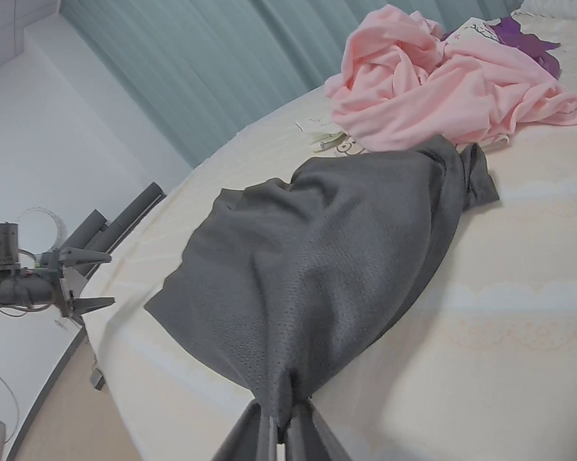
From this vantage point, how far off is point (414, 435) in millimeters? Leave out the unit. 68
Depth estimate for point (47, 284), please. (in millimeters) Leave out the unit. 253
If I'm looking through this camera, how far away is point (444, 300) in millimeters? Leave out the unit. 106
